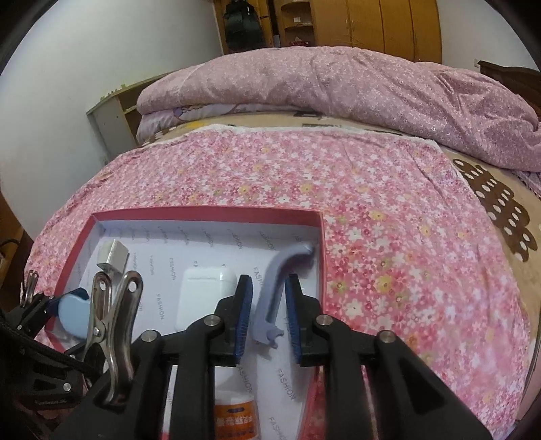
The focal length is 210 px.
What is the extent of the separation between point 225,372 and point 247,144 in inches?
13.13

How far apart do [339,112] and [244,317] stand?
0.513 m

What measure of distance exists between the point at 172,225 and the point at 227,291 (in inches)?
3.69

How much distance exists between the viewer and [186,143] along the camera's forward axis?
1.209ft

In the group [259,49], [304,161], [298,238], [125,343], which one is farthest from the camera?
[259,49]

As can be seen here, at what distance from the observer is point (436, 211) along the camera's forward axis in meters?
0.185

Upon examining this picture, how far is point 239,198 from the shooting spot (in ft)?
0.730

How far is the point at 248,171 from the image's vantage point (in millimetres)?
274

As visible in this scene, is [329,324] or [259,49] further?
[259,49]

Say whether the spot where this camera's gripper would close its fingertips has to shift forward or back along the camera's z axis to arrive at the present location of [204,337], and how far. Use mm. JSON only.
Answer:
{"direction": "back", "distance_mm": 63}

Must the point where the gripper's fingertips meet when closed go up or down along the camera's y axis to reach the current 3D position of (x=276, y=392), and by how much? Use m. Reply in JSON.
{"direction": "down", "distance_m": 0.068}

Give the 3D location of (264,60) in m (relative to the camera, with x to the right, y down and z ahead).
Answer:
(-0.018, -0.494, 0.470)

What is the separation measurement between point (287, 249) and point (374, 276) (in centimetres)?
6.8

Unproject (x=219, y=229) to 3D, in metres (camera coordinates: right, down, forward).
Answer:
(-0.043, 0.002, 0.172)

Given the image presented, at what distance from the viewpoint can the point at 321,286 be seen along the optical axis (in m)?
0.120

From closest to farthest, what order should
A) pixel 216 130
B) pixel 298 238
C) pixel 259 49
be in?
pixel 298 238, pixel 216 130, pixel 259 49

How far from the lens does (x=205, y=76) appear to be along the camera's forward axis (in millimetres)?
510

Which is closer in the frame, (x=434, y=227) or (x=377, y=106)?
(x=434, y=227)

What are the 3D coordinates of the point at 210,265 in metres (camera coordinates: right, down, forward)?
(-0.049, 0.031, 0.164)

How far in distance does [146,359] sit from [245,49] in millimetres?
3322

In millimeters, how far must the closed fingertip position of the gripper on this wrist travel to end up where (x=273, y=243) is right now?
44

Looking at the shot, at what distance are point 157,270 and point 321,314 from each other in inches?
5.99

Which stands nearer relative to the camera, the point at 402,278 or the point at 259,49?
the point at 402,278

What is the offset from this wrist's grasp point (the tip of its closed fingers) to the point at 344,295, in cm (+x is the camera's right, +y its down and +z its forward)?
(5.1, 1.2, 0.6)

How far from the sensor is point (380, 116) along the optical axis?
1.248 feet

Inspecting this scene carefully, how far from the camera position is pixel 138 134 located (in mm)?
692

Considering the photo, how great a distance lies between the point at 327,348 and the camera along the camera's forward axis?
0.213 feet
